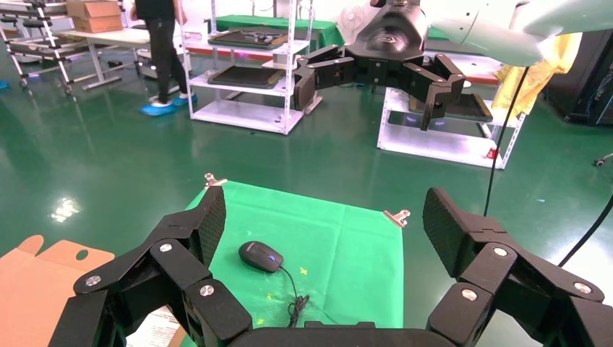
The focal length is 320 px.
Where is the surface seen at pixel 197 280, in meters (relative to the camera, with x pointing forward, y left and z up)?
(0.091, 0.032, -0.030)

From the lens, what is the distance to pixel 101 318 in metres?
0.08

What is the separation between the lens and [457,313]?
0.08 metres

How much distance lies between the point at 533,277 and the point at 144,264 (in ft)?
0.42

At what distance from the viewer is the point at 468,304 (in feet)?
0.27

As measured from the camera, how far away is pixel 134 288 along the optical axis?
0.316 feet

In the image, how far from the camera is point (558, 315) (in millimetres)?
92

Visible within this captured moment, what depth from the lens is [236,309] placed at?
81mm

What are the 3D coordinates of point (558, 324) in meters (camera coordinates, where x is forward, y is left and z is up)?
(0.091, -0.074, -0.043)

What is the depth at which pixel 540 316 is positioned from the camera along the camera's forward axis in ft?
0.32

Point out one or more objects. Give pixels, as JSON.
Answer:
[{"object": "standing person", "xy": [163, 50]}]

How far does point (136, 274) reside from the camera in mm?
101
